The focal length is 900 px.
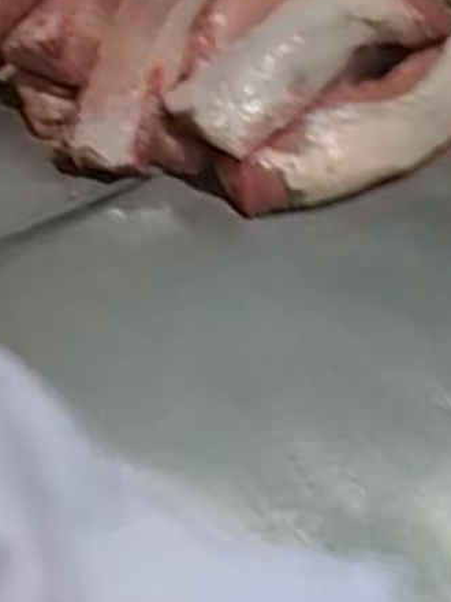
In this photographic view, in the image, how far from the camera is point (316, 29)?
1.041m

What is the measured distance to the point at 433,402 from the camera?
815 mm

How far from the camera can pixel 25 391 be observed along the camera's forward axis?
33.8cm

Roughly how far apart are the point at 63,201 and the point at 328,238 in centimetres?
29.0

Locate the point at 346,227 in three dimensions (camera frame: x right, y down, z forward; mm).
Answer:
(136, -81, 1006)

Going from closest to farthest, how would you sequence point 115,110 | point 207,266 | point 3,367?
1. point 3,367
2. point 207,266
3. point 115,110

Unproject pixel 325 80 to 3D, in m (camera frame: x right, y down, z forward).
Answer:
(0.119, -0.257, 1.067)

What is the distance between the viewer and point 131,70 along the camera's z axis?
106.5cm

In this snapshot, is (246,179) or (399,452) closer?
(399,452)

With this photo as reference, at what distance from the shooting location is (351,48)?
108.0 centimetres

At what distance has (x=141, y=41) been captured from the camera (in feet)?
3.550

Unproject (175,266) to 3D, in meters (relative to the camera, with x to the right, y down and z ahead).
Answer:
(-0.051, -0.035, 0.947)

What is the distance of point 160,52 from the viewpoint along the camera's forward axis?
1.075 m

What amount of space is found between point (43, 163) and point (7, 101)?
0.390 feet

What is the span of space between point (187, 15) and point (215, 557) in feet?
2.917

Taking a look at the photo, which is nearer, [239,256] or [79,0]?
[239,256]

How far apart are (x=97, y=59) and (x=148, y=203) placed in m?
0.186

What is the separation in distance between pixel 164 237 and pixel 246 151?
0.136 meters

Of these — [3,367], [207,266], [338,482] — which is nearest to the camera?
[3,367]

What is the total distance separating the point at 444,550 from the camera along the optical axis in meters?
0.697

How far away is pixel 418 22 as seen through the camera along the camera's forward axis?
116.2cm

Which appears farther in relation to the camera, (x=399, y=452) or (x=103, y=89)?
(x=103, y=89)

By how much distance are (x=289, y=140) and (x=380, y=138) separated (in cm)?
10.3
